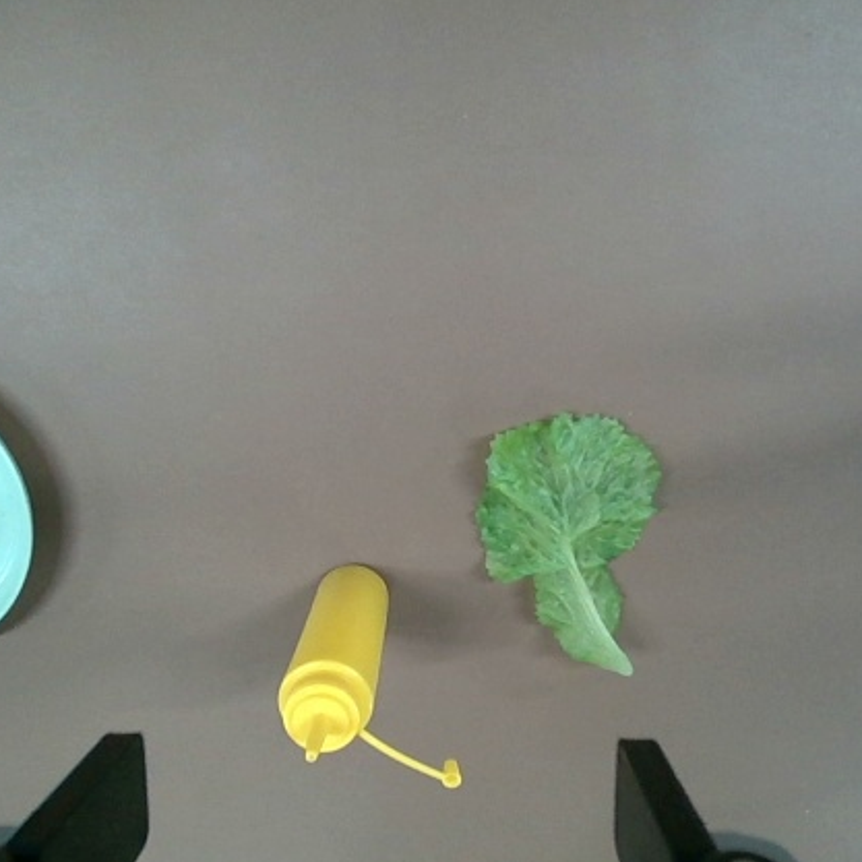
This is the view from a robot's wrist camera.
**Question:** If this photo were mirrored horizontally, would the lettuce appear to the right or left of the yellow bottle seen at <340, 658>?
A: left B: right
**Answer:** A

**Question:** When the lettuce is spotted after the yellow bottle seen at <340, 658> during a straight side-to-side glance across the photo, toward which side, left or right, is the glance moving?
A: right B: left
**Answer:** A

